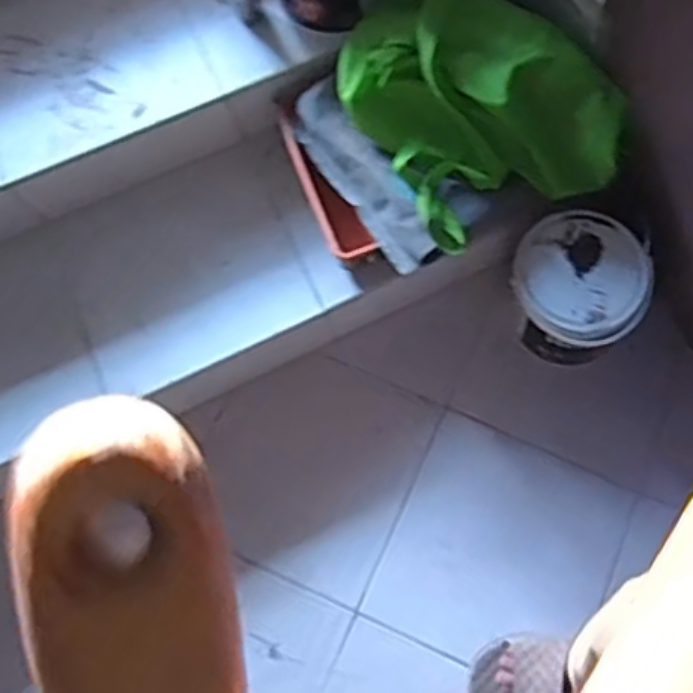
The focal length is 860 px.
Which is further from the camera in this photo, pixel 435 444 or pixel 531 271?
pixel 435 444

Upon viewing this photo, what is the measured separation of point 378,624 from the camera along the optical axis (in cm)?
127.6

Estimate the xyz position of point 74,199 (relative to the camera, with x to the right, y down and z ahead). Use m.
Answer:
(-0.391, -0.220, 1.300)

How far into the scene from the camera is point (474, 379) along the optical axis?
133.2cm

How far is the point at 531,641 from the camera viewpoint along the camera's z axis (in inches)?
47.81

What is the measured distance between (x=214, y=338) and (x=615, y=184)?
609 mm

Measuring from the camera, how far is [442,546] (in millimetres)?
1276

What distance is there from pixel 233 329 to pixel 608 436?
1.888 ft

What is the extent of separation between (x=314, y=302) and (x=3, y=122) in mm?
517

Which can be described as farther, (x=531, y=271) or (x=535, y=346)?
(x=535, y=346)

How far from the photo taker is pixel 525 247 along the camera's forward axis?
1.19 m

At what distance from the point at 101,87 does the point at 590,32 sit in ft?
2.30

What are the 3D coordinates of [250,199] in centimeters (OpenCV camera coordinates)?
(-14.3, -22.5, 131.5)

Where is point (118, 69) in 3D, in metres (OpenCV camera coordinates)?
(-0.329, -0.404, 1.259)

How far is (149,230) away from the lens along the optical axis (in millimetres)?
1312

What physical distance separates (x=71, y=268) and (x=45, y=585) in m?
1.21

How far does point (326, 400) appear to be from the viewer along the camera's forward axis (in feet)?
4.53

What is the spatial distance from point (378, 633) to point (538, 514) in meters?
0.28

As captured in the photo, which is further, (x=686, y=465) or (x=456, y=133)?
(x=686, y=465)

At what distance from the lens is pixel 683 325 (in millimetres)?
1261

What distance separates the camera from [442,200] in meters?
1.12
